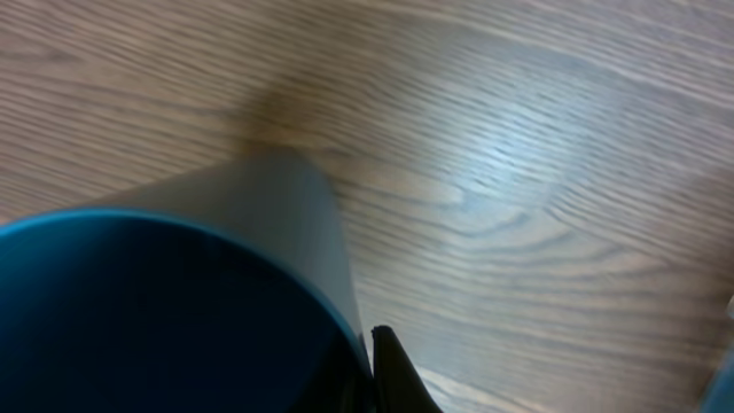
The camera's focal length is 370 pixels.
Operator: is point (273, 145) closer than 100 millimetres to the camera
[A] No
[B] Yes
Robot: A
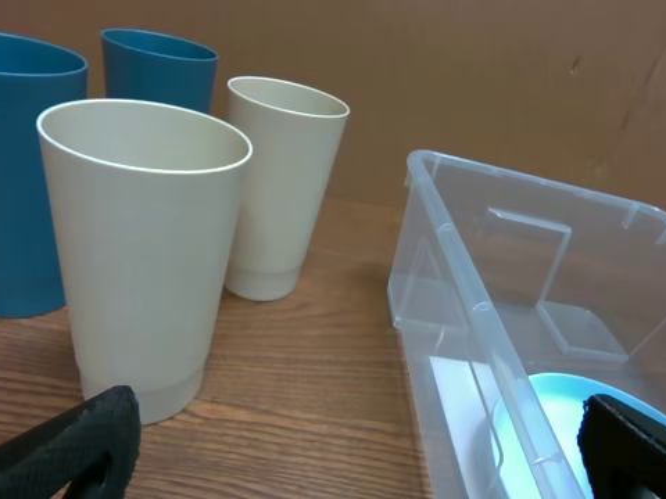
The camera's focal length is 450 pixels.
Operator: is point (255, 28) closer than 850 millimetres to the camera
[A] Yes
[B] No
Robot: A
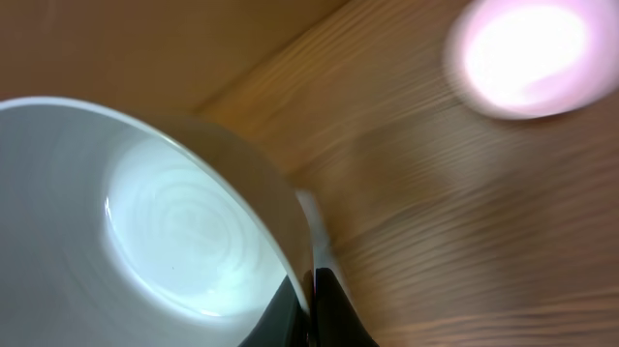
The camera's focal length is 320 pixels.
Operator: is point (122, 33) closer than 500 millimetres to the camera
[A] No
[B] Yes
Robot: B
